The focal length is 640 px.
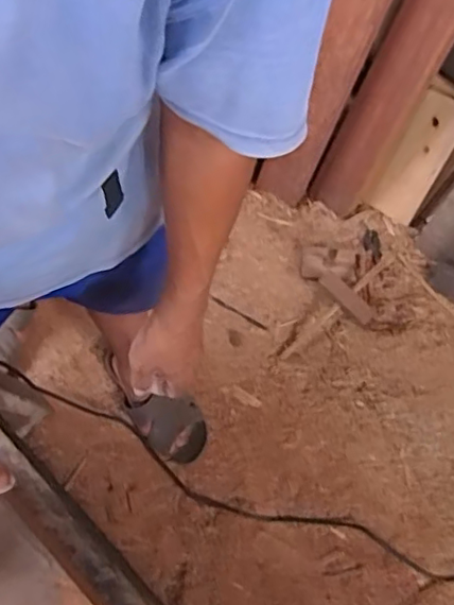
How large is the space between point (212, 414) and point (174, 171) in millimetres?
856

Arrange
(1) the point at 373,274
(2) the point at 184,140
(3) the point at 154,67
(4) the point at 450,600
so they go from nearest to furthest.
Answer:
(3) the point at 154,67, (2) the point at 184,140, (4) the point at 450,600, (1) the point at 373,274

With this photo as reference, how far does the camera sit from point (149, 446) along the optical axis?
1.249 m

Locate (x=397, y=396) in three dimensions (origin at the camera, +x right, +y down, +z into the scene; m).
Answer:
(0.344, 0.190, 1.289)

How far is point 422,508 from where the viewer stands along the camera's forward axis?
1.229 m

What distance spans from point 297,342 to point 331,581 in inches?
18.41

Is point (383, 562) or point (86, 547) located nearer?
point (86, 547)

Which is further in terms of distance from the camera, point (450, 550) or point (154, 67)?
point (450, 550)

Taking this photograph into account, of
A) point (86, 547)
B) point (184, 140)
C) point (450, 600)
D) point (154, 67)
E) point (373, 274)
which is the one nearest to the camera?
point (154, 67)

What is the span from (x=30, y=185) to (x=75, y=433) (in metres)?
0.917

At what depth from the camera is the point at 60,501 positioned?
26.47 inches

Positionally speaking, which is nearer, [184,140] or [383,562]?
[184,140]

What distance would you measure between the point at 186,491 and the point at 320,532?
0.272m

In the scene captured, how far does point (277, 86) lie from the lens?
1.212ft

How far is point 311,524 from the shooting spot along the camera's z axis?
1229 mm

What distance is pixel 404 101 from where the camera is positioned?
49.63 inches

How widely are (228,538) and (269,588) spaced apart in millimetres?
118

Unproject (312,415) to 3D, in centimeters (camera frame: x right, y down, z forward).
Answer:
(17.3, 22.9, 128.8)

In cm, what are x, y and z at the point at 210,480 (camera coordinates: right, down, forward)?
(-3.3, 35.3, 126.1)

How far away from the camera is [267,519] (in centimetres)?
123.5

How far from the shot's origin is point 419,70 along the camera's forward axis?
1.200 metres

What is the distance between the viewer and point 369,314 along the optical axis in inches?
50.59

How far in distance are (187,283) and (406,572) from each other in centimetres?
87.7
